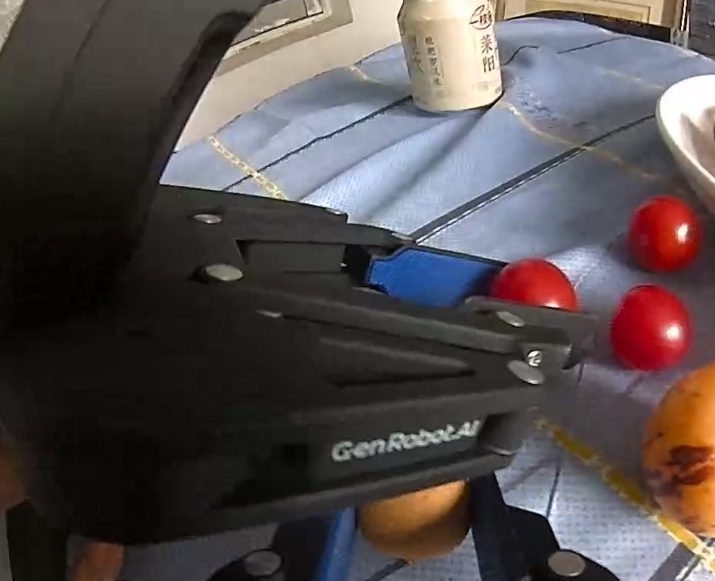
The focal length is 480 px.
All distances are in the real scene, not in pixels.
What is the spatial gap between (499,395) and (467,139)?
0.23 meters

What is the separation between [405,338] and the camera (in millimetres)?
77

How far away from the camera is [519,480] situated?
0.12 metres

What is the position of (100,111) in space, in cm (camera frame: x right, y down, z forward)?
(-2.8, -2.0, 4.4)

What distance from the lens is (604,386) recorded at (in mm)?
131

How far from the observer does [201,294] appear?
0.07 m

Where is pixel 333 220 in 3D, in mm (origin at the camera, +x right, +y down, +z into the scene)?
(-7, -21, 142)

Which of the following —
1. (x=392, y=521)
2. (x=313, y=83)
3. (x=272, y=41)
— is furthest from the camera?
(x=272, y=41)

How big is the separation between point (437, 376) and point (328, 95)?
0.39 meters

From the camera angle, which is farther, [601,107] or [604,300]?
[601,107]

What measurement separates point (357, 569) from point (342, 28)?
4.581 feet

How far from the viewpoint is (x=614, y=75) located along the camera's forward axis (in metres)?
0.34

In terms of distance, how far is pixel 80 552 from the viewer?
9.5cm

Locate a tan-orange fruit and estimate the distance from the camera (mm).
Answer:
(416, 519), 94 mm

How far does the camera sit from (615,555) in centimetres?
9.3

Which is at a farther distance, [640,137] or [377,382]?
[640,137]

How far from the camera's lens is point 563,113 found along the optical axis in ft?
0.93
